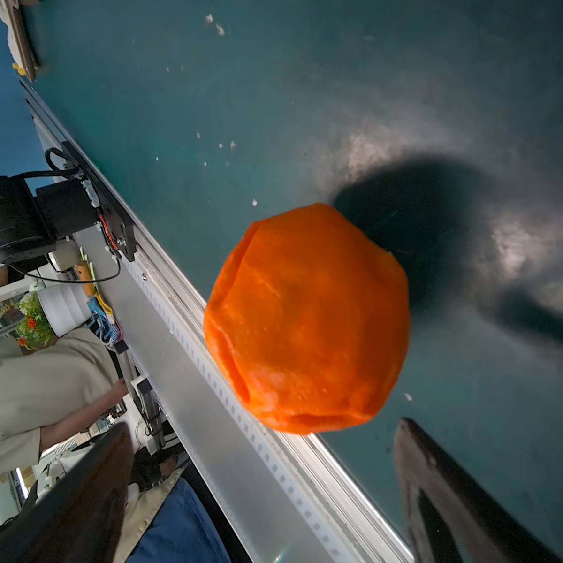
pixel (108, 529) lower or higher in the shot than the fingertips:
lower
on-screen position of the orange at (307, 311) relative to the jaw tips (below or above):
above
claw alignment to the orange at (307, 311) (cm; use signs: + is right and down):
(1.3, -3.8)
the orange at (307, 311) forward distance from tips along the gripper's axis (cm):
1.0
